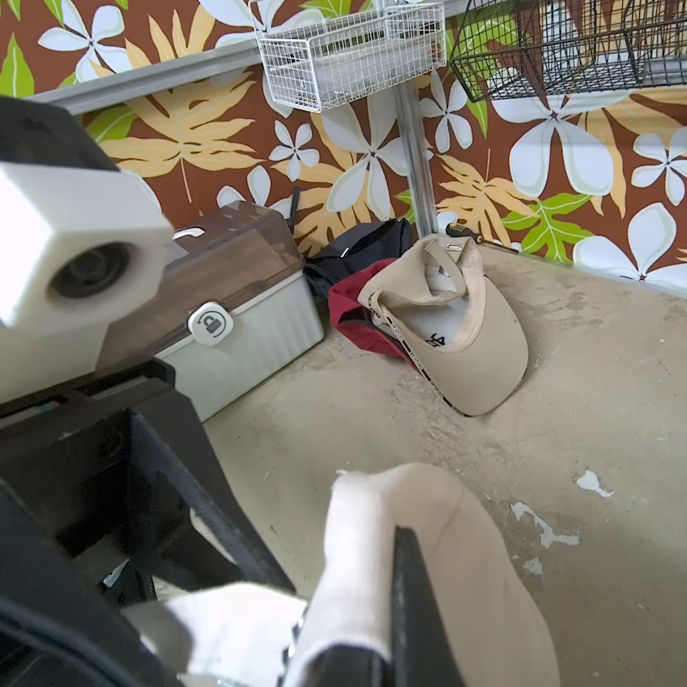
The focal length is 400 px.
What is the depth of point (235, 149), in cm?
67.8
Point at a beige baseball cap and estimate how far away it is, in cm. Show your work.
Position in the image: (434, 301)
Endpoints: (402, 255), (512, 391)
Span in the image = sqrt((512 - 402)^2 + (391 - 255)^2) = 175 px
Actual span ≈ 21.8 cm
Distance from the camera = focal length * actual span / span in the image = 400 * 21.8 / 175 = 49.8 cm
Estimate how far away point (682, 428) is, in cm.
41.1
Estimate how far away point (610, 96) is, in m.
0.557
